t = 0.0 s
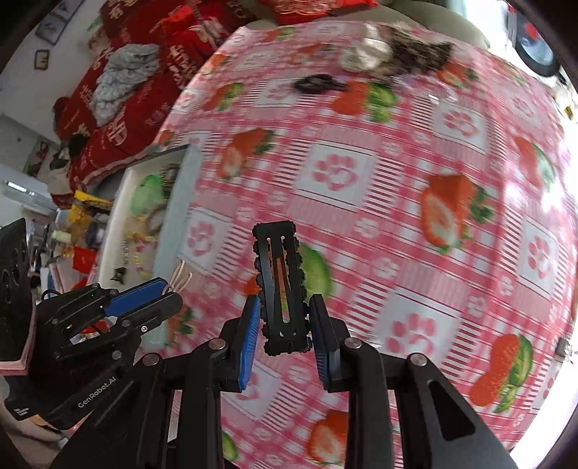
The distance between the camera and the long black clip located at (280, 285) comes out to 5 inches.
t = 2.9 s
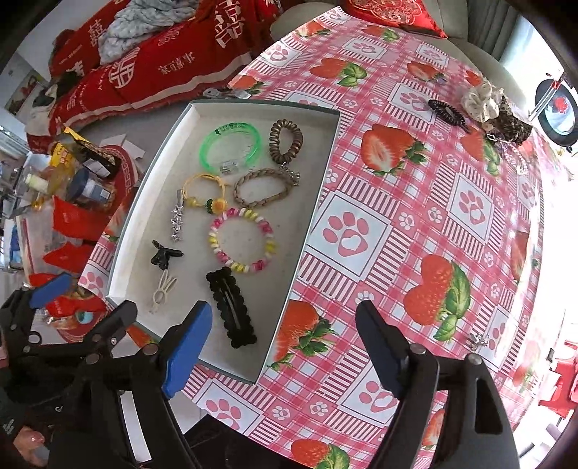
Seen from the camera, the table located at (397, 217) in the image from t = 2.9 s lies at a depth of 8 inches.
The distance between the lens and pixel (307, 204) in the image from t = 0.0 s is 9 inches.
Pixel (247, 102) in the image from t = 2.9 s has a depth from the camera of 9 inches.
